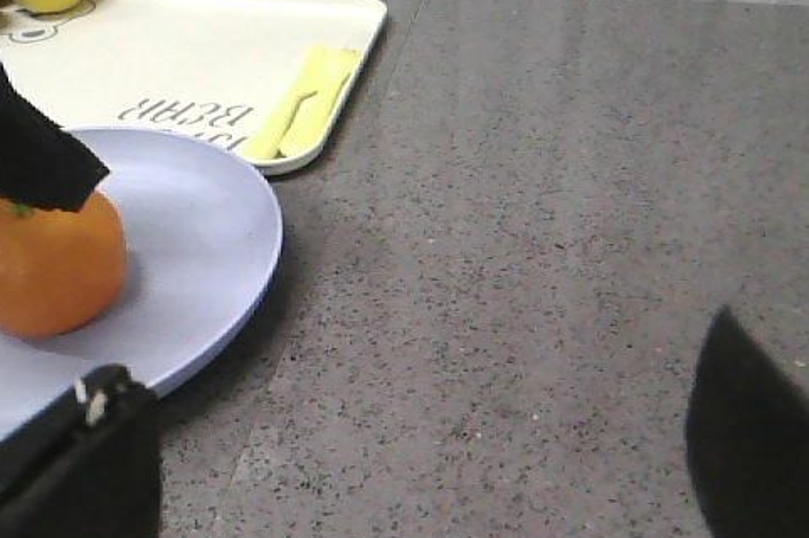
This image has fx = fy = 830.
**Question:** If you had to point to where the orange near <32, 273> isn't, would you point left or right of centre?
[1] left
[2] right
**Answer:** [2]

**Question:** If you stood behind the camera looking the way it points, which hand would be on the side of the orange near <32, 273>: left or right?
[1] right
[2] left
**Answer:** [2]

